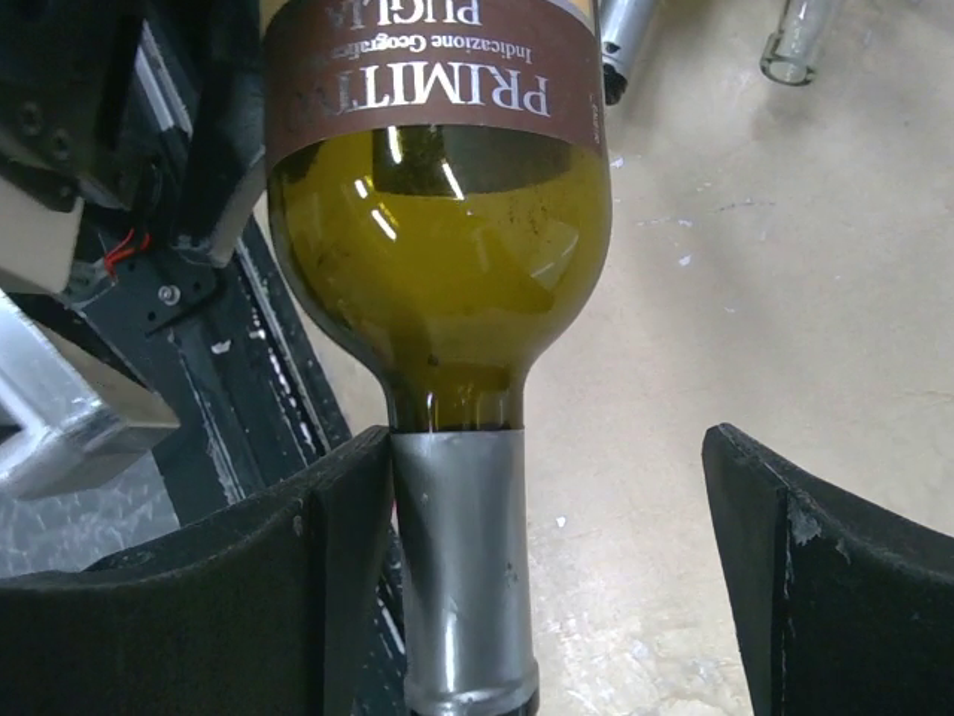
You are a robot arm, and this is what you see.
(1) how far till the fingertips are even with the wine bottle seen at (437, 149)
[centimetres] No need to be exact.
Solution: 2
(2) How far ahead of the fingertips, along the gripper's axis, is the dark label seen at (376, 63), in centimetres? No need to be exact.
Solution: 3
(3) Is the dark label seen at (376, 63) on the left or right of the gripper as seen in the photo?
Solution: left
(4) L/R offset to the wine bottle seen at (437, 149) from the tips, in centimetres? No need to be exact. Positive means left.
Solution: 2
